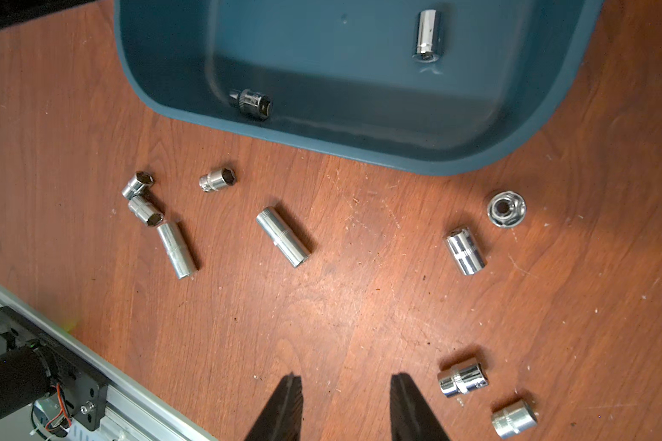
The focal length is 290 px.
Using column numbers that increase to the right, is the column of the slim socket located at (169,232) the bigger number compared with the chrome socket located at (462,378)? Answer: No.
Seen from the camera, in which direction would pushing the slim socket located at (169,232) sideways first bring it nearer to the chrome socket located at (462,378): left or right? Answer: Right.
